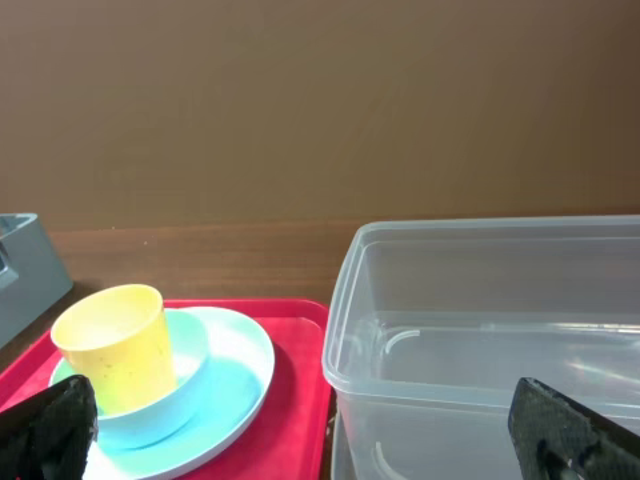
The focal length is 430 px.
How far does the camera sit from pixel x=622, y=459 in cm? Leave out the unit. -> 6.5
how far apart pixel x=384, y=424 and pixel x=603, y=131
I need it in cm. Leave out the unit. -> 48.1
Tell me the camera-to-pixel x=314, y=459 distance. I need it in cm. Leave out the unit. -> 28.0
